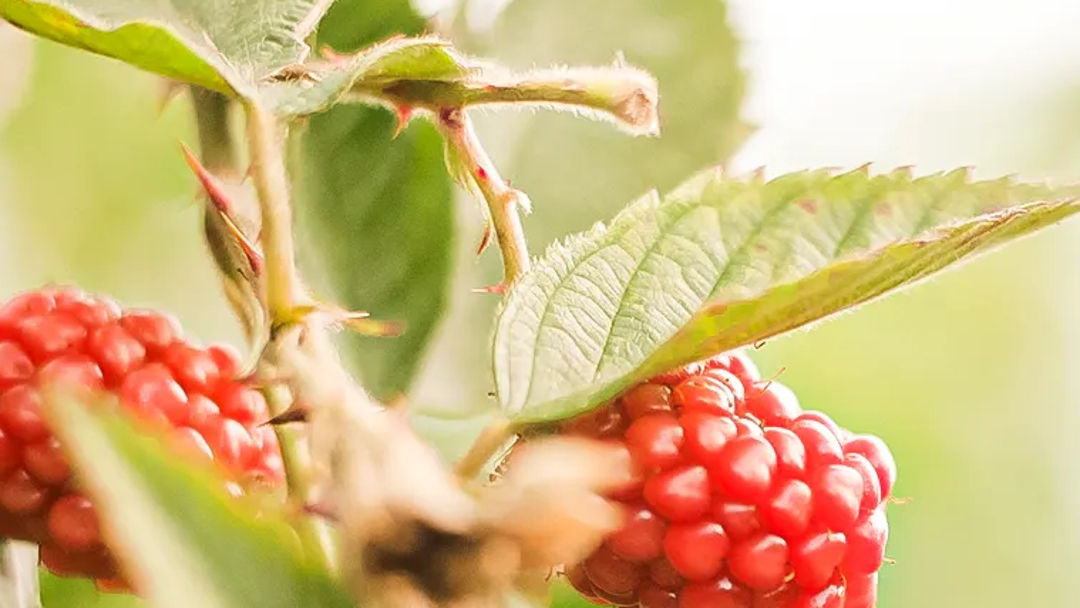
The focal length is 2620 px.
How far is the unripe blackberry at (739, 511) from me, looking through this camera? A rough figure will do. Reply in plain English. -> The unripe blackberry at (739, 511) has a depth from the camera of 0.16 m.
